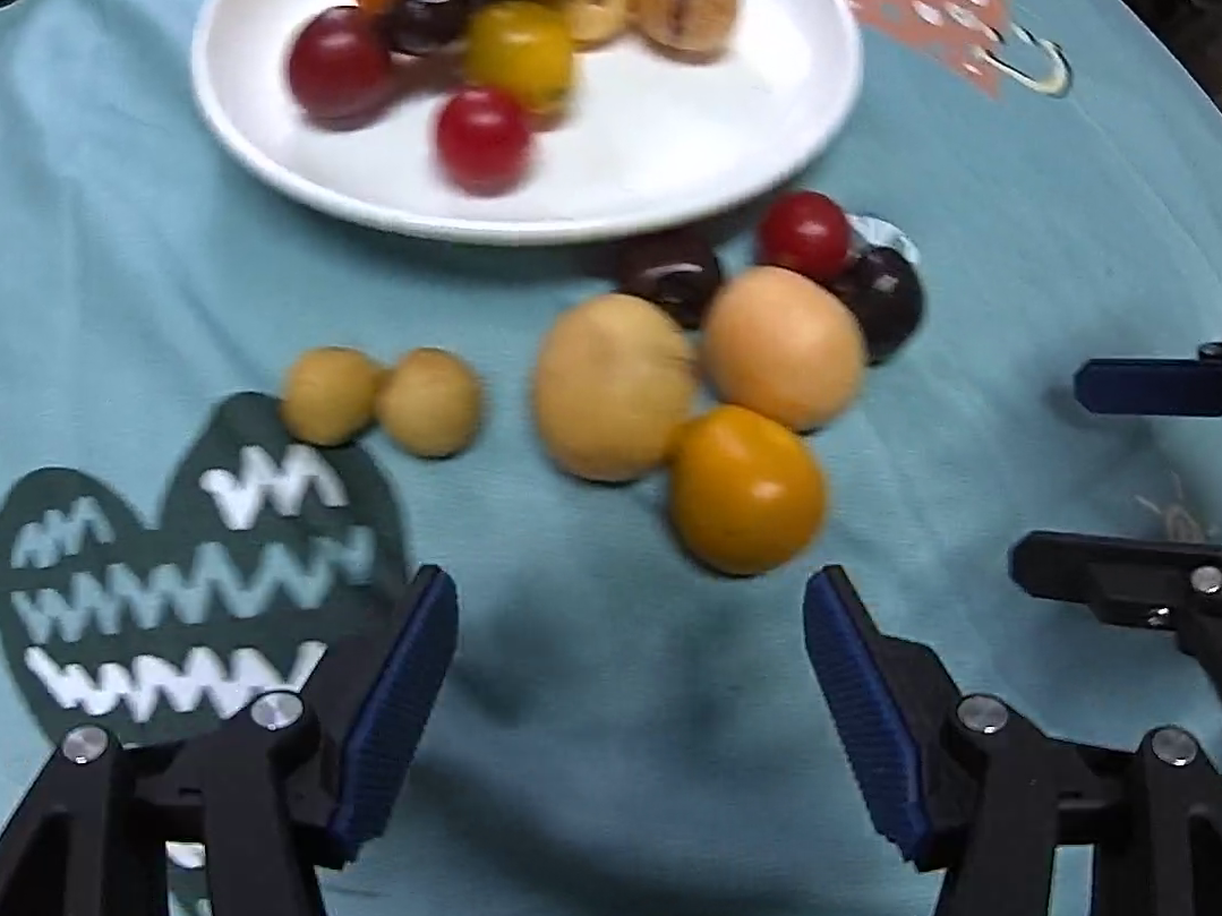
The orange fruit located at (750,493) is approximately 37 mm in width.
